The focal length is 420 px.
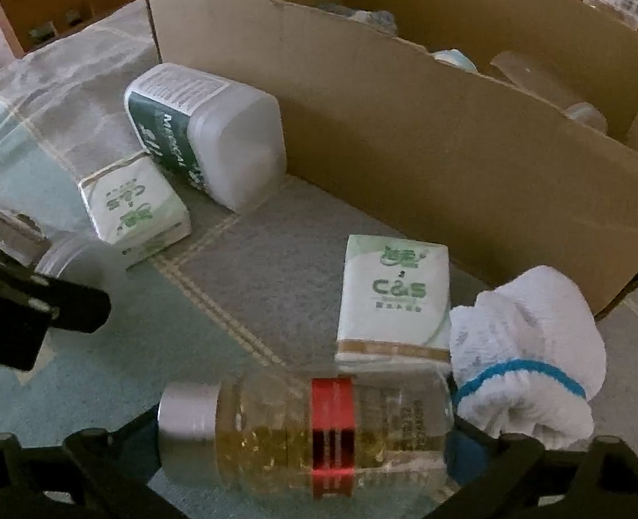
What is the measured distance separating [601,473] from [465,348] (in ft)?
0.254

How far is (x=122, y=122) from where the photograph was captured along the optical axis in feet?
0.911

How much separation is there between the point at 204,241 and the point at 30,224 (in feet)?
0.288

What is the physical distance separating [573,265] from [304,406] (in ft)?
0.401

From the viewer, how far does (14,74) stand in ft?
1.168

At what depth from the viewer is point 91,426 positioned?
0.152m

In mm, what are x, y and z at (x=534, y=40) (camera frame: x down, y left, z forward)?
(-176, -168, 272)

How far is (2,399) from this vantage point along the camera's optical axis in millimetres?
155

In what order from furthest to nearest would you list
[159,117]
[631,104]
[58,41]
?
[58,41], [631,104], [159,117]

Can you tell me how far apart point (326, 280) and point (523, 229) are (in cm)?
9.1

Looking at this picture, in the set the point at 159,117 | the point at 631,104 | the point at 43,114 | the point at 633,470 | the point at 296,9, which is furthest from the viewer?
the point at 43,114

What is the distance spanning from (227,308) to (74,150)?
0.184 m

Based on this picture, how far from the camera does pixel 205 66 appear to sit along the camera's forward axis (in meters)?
0.211

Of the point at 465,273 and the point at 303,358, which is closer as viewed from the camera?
the point at 303,358

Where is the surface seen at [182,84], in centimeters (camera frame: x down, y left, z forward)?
(-9.0, 6.7, 19.5)

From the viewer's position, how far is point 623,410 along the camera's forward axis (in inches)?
6.20

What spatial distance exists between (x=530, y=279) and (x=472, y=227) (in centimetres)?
3.8

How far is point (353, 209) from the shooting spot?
0.735ft

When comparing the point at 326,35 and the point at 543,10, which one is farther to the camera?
the point at 543,10

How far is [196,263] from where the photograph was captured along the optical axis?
0.203m

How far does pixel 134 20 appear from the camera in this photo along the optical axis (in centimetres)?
41.5

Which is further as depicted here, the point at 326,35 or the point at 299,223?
the point at 299,223

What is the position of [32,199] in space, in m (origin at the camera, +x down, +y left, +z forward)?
(-0.045, 0.187, 0.235)
